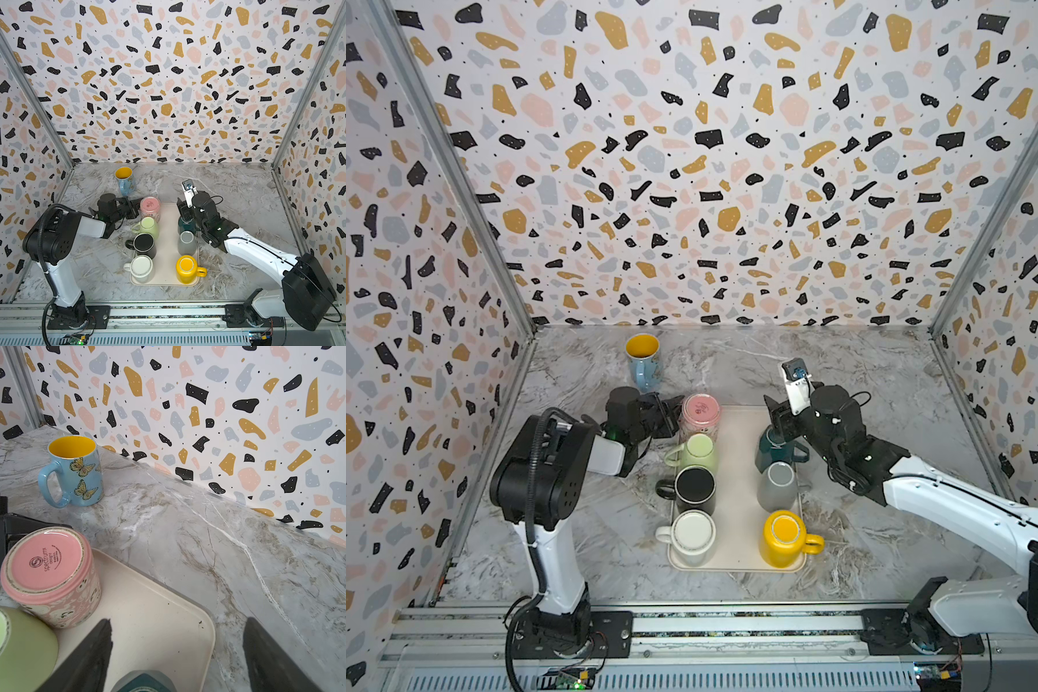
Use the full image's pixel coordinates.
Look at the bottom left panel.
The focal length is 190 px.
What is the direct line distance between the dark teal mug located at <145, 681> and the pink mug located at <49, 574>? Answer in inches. Approx. 5.4 inches.
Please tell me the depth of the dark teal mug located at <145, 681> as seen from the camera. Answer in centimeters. Approx. 16.3 centimeters.
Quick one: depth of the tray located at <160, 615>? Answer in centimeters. Approx. 30.1 centimeters.
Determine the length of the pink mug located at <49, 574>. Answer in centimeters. Approx. 13.1 centimeters.
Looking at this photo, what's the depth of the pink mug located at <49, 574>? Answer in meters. Approx. 0.206 meters.
